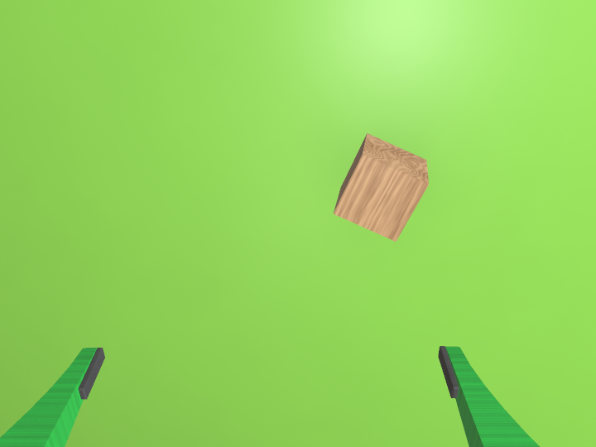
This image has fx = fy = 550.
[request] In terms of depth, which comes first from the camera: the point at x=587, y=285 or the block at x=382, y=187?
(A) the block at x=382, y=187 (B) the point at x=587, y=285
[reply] A
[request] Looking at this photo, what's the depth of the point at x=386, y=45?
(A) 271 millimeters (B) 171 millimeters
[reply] A
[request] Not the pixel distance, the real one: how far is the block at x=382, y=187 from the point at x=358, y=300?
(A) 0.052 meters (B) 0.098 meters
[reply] B
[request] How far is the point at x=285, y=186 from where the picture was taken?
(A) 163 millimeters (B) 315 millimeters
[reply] B
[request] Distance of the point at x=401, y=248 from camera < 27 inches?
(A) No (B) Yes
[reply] B
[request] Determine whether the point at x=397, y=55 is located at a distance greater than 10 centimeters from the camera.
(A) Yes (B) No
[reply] A
